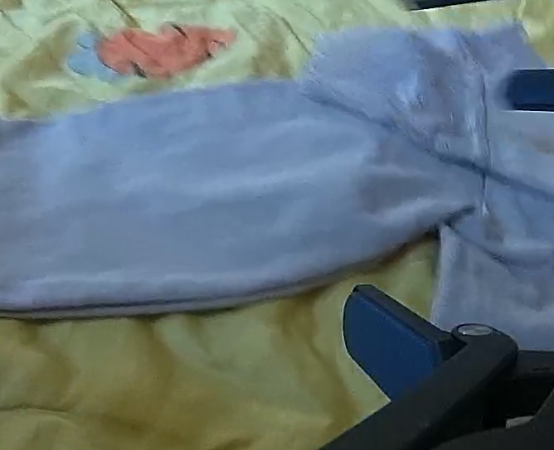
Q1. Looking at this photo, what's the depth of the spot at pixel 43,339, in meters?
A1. Roughly 0.18 m

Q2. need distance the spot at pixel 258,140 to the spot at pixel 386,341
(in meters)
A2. Roughly 0.16 m

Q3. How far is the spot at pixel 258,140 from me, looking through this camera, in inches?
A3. Roughly 11 in

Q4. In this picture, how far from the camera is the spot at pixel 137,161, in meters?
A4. Roughly 0.25 m

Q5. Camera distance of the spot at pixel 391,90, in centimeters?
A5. Roughly 29 cm

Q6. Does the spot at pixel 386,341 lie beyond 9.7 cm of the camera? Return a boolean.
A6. True

